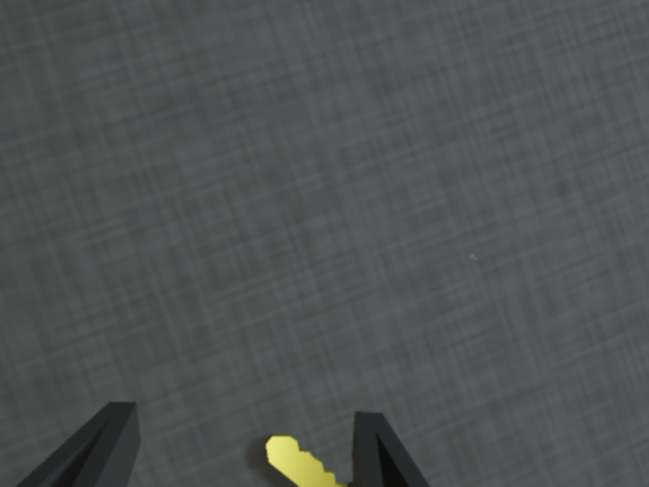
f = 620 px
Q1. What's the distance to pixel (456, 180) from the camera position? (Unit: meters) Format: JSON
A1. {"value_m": 0.153}

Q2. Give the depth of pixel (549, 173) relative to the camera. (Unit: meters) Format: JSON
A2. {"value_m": 0.159}

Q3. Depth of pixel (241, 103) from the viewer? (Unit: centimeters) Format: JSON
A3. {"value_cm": 14.2}

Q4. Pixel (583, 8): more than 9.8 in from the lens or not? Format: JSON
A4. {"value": false}

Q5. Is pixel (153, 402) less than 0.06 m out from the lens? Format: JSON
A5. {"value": false}

